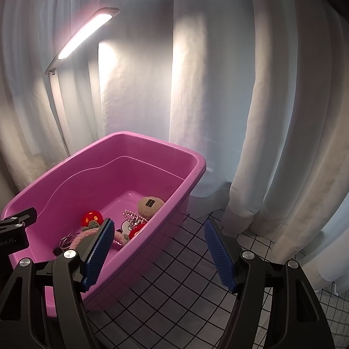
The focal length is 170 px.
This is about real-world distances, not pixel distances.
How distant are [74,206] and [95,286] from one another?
26.5 cm

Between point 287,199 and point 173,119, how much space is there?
311 millimetres

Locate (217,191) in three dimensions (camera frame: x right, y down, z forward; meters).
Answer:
(0.114, 0.043, 0.421)

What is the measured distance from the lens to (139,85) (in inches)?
14.03

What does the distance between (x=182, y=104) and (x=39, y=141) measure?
0.506m

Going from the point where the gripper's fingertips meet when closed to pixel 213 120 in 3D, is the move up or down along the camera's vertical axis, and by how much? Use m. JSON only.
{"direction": "up", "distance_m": 0.141}

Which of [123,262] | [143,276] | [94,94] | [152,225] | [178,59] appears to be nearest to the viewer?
[123,262]

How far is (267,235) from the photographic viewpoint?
1.205 ft

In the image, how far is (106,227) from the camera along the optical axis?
3.81 inches

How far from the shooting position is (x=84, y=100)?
48.8cm

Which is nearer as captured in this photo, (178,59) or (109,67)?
(178,59)

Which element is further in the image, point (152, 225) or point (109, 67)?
point (109, 67)

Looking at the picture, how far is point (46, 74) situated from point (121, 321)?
2.213 ft

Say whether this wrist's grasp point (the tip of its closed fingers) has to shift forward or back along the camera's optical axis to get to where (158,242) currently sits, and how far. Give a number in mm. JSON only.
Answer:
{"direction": "forward", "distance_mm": 139}

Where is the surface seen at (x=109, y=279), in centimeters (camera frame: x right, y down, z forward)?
(-6.3, 10.6, 13.3)

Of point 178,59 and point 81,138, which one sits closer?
point 178,59

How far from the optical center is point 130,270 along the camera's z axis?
0.204m

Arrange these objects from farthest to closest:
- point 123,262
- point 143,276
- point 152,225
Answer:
point 143,276, point 152,225, point 123,262

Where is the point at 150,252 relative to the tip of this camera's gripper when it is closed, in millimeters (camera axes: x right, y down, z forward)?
(-27, 86, 123)

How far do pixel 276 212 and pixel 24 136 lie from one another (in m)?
0.811

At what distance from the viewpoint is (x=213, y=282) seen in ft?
0.936

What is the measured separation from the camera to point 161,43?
11.37 inches

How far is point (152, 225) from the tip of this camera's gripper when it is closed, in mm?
62

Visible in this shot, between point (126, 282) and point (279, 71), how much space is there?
0.412m

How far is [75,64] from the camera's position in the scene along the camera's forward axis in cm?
38.6

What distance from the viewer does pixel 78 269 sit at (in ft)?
0.196

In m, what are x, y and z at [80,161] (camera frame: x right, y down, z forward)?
(-0.205, -0.031, 0.319)
